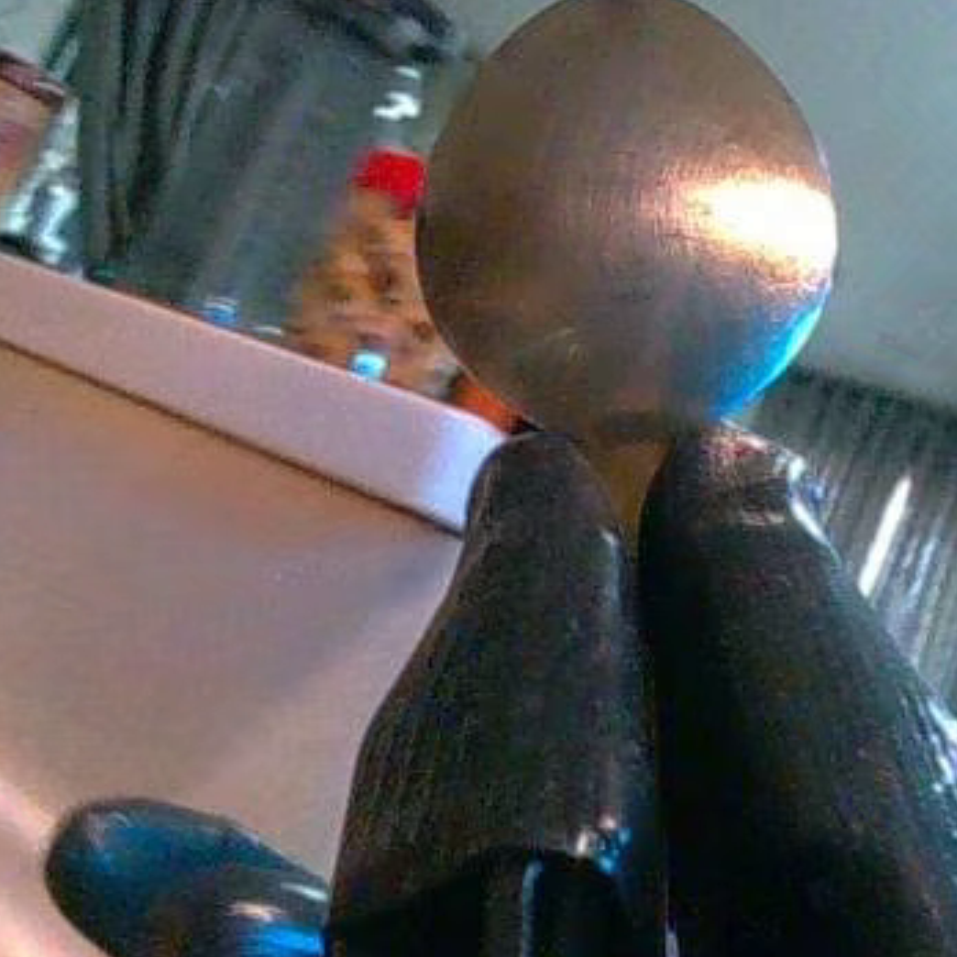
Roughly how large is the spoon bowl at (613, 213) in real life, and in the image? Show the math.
Real size ≈ 4.4 cm
Edge pixels: (474, 74), (775, 375)
Size in pixels = √((775 - 474)² + (375 - 74)²) = 426 px
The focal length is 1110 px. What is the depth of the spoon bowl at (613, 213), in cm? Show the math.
Depth = focal length · real size / size in pixels = 1110 · 4.4 / 426 = 11.5 cm
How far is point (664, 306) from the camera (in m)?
0.102
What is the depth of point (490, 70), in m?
0.116
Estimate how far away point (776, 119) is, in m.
0.110
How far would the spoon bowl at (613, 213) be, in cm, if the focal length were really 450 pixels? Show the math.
Depth = focal length · real size / size in pixels = 450 · 4.4 / 426 = 4.6 cm
